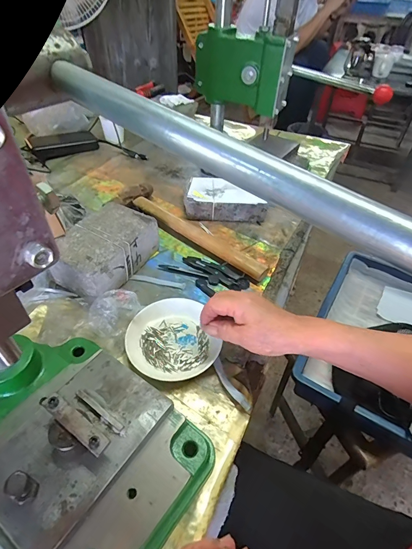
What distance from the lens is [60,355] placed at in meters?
0.368

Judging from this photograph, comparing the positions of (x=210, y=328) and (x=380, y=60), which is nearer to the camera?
(x=210, y=328)

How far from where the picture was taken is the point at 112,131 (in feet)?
2.557

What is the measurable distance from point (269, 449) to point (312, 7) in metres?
2.028

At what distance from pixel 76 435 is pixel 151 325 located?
180 mm

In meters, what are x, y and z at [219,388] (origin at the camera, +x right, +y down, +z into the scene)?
(0.016, 0.132, 0.376)

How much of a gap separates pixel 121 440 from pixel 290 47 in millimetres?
649

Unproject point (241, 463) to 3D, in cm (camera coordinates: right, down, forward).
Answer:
(4.3, 23.4, 40.1)

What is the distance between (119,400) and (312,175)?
655 mm

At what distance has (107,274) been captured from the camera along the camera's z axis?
0.442m

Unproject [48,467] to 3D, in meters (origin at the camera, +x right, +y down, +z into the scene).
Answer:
(-0.133, 0.162, 0.273)

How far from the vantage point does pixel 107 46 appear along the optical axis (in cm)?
143.3

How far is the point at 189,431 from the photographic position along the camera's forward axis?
31.7 cm

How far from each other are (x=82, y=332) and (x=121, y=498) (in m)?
0.205

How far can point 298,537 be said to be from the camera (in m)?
0.355

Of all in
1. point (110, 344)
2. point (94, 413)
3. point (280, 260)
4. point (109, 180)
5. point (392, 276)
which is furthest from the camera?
point (392, 276)

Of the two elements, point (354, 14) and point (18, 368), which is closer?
point (18, 368)

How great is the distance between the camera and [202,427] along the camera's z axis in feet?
1.146

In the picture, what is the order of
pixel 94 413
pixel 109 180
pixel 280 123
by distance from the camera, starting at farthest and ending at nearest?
pixel 280 123, pixel 109 180, pixel 94 413

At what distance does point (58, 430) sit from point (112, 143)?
0.688 meters

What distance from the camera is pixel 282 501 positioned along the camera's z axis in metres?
0.375

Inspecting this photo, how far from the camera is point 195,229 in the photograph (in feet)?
1.831

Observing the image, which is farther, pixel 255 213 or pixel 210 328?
pixel 255 213
